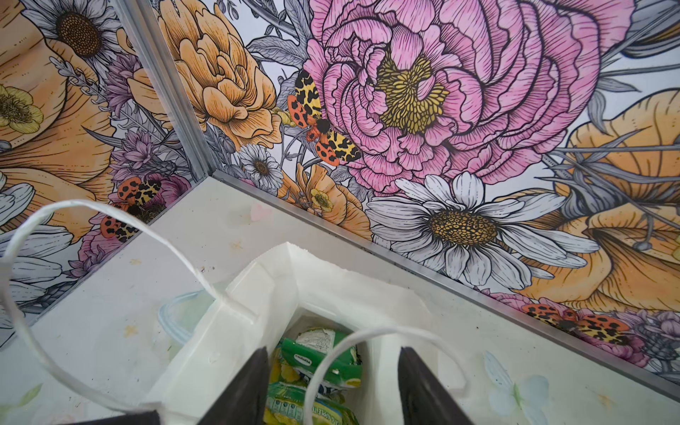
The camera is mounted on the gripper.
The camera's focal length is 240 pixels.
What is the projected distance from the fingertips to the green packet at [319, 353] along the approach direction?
136 millimeters
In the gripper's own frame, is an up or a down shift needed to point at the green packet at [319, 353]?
down
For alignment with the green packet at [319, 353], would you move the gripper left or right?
left
